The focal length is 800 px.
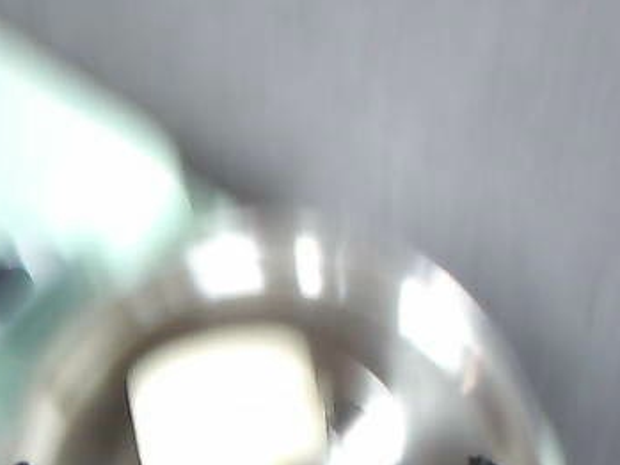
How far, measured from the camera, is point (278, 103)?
438 millimetres

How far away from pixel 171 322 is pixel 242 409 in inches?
1.45

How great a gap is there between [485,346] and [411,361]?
0.089ft

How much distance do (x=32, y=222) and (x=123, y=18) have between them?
190 mm

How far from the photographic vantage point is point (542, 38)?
46.0 cm

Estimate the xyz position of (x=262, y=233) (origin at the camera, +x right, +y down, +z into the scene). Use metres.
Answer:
(-0.015, 0.000, 0.245)

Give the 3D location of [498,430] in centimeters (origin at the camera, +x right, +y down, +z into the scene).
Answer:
(5.3, 5.6, 22.9)

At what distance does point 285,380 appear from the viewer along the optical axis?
0.810ft

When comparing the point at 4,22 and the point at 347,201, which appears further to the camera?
the point at 4,22

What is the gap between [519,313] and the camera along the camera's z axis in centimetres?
39.2

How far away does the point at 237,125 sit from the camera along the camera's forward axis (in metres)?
0.432

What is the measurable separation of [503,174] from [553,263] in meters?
0.053

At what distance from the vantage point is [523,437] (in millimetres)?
221

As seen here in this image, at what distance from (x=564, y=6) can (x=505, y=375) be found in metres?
0.305

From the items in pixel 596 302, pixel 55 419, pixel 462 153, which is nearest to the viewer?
pixel 55 419

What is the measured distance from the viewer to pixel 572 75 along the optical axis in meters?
0.450

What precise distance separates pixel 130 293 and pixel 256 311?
0.043m

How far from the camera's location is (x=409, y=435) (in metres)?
0.264

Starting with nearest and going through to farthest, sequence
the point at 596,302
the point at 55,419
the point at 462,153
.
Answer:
the point at 55,419 < the point at 596,302 < the point at 462,153

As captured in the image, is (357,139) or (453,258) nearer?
(453,258)

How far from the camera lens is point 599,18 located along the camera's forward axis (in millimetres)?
466

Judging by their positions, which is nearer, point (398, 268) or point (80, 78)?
point (398, 268)

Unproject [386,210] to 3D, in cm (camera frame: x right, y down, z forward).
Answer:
(3.9, -1.1, 41.4)
